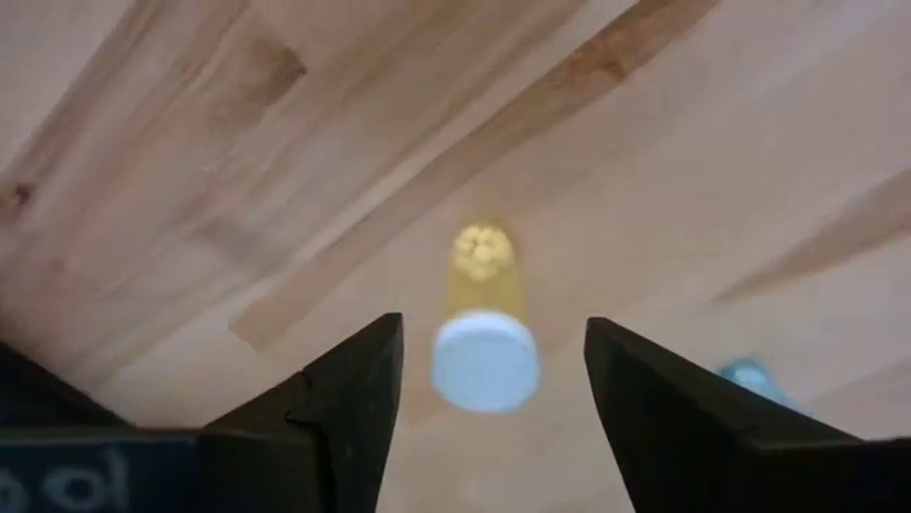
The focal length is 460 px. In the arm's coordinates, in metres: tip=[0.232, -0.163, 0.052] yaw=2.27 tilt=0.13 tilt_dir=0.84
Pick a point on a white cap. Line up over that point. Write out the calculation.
White cap: pixel (486, 351)
Where the gripper would land: (501, 341)
Offset right in the picture ~ -0.004 m
Offset up in the picture ~ 0.002 m
Picture right, in the arm's axes = (cos(yaw), sin(yaw)) = (cos(2.27), sin(2.27)) = (-0.644, 0.765)
Picture up, in the arm's axes = (-sin(yaw), cos(yaw)) = (-0.765, -0.644)
Move = offset right * picture right + offset up * picture up = -0.004 * (-0.644, 0.765) + 0.002 * (-0.765, -0.644) = (0.001, -0.004) m
Target = tip + move = (0.232, -0.163) + (0.001, -0.004) = (0.233, -0.167) m
Distance to move = sqrt(0.001**2 + (-0.004)**2) = 0.004 m
Lined up before moving (within 0.02 m)? 0.004 < 0.02, so yes
